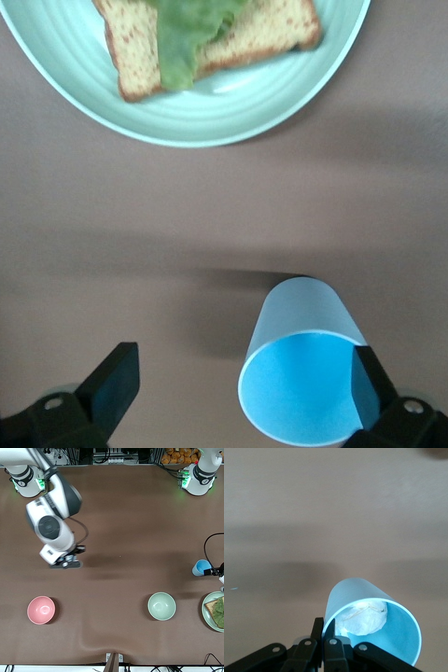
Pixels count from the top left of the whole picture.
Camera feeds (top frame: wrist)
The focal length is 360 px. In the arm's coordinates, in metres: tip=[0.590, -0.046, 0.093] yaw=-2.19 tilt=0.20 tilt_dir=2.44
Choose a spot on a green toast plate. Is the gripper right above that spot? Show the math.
Green toast plate: pixel (202, 126)
Going straight down, the gripper lands at: (256, 275)
Gap right in the image ≈ -0.029 m
Gap up in the image ≈ 0.105 m
Image right, in the arm's axes = (cos(yaw), sin(yaw)) = (cos(-2.19), sin(-2.19)) = (-0.580, -0.814)
Image up, in the arm's axes = (-sin(yaw), cos(yaw)) = (0.814, -0.580)
Move = gap right × image right + gap up × image up = -0.029 × (-0.580, -0.814) + 0.105 × (0.814, -0.580) = (0.102, -0.037) m
Target = tip + move = (0.590, -0.046) + (0.102, -0.037) = (0.692, -0.083) m
Distance to move = √(0.102² + (-0.037)²) = 0.109 m
Lined up (within 0.02 m)? 0.109 ≥ 0.02, so no
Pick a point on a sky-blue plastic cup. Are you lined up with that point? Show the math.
Sky-blue plastic cup: pixel (305, 374)
Going straight down, the gripper lands at: (256, 275)
Gap right in the image ≈ 0.034 m
Gap up in the image ≈ -0.061 m
Image right, in the arm's axes = (cos(yaw), sin(yaw)) = (cos(-2.19), sin(-2.19)) = (-0.580, -0.814)
Image up, in the arm's axes = (-sin(yaw), cos(yaw)) = (0.814, -0.580)
Move = gap right × image right + gap up × image up = 0.034 × (-0.580, -0.814) + (-0.061) × (0.814, -0.580) = (-0.069, 0.008) m
Target = tip + move = (0.590, -0.046) + (-0.069, 0.008) = (0.521, -0.038) m
Distance to move = √((-0.069)² + 0.008²) = 0.069 m
Lined up (within 0.02 m)? 0.069 ≥ 0.02, so no
